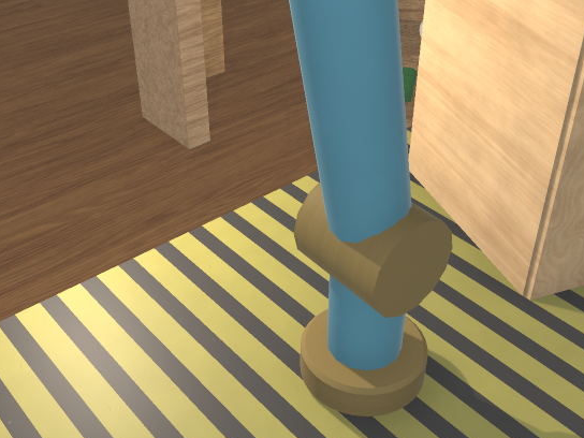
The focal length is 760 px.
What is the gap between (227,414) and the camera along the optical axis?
657 millimetres

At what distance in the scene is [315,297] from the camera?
0.776 metres

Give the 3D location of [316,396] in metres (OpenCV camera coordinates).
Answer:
(0.021, 0.154, 0.666)

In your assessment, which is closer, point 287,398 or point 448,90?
point 287,398

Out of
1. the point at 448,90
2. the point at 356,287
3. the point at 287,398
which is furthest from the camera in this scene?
the point at 448,90

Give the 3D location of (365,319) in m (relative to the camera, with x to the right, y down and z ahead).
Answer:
(0.059, 0.081, 0.617)

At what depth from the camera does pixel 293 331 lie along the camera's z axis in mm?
738

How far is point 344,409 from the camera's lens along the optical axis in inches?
25.64

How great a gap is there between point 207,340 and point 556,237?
0.348 metres

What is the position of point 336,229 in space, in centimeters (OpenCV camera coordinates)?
(3.3, 0.8, 57.2)

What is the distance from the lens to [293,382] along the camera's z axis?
0.686 metres

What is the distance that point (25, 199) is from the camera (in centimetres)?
246.2

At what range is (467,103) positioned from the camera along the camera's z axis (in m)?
0.800

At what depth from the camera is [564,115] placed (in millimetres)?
655

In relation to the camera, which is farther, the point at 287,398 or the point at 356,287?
the point at 287,398

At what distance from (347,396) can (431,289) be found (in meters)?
0.116

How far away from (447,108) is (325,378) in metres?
0.353

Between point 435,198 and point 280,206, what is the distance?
0.609 feet

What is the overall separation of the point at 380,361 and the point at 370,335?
0.114 feet

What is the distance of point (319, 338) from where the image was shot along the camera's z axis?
0.681 m

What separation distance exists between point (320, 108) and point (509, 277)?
0.390 metres

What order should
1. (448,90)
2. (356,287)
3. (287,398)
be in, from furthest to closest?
(448,90) > (287,398) > (356,287)
